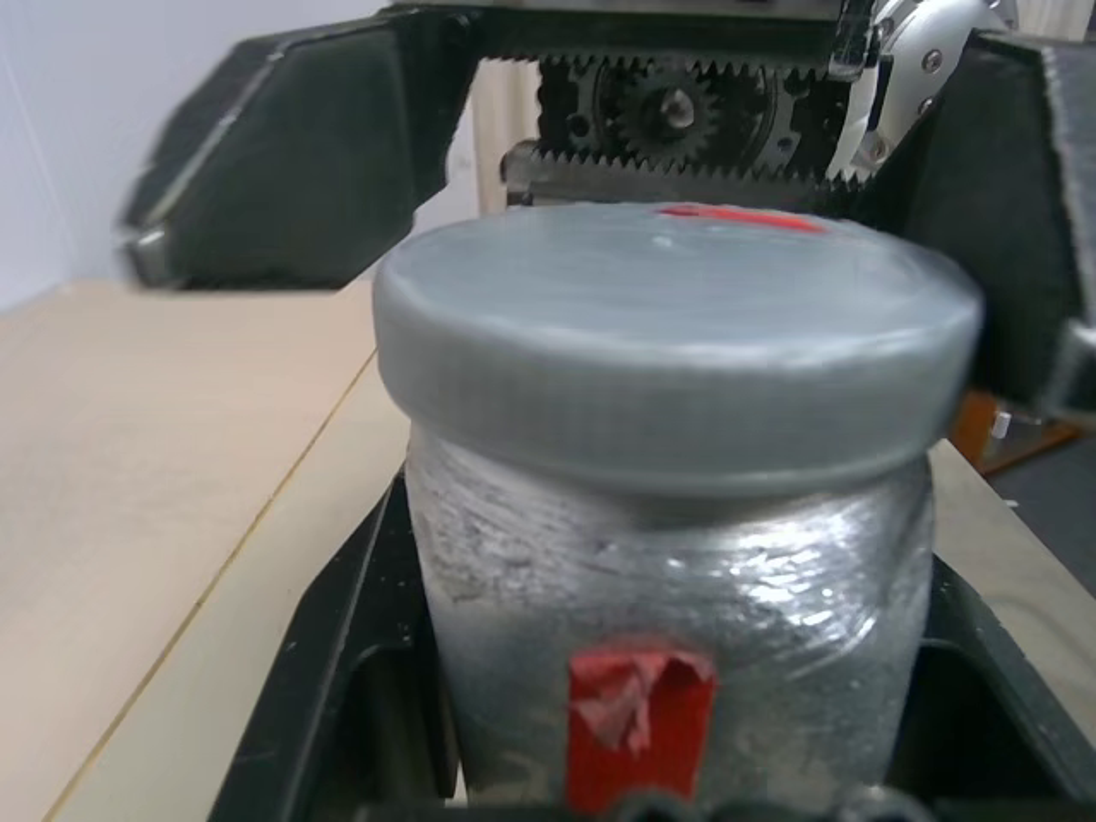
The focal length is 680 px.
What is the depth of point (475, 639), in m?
0.057
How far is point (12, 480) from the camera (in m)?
0.356
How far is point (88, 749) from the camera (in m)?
0.219
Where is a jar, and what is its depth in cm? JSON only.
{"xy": [679, 411], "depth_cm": 4.9}
